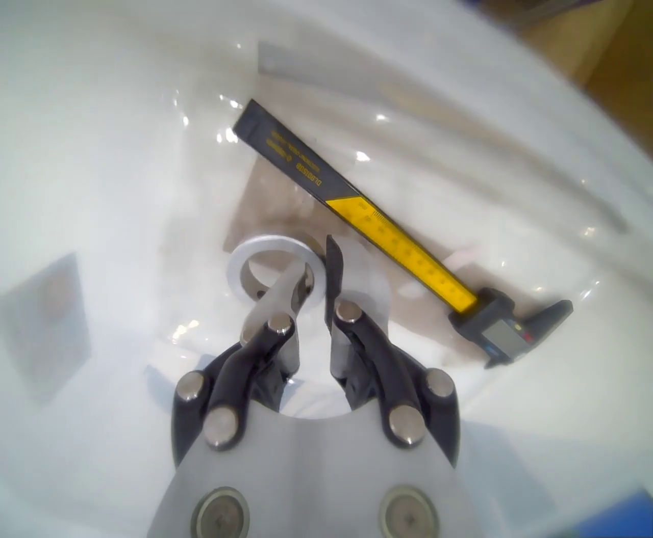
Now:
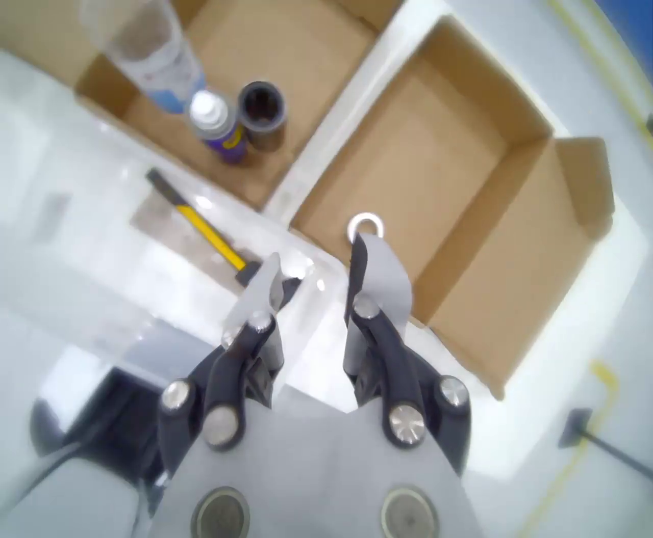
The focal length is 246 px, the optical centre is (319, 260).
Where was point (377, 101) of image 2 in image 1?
out of view
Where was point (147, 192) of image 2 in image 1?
[243, 170]
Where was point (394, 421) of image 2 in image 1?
on the gripper
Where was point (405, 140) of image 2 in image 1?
out of view
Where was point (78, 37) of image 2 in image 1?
out of view
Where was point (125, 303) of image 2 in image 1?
hidden
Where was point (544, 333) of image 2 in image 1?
out of view
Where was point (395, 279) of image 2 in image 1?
moved
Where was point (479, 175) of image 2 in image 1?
out of view
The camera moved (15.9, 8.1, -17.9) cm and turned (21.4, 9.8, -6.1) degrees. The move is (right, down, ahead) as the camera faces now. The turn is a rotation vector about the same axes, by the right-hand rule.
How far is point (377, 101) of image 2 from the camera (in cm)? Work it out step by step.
Match in image 1: out of view, so can't triangulate
Depth ≈ 31.7 cm
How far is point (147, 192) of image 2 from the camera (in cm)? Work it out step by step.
Match in image 1: (243, 170)
Lens distortion: small
With the camera's turn undone = (243, 170) rotated by (-21.4, -9.8, 6.1) degrees = (206, 253)
Parallax in y = 253 - 192 = 61 px
Pixels from centre = 253 - 260 = -7 px
Depth = (focal length × move down - pixels from centre × move ahead) / parallax = (246 × 8.1 - (-7) × (-17.9)) / 61 = (1992.6 - 125.3) / 61 = 1867.3 / 61 = 30.6 cm
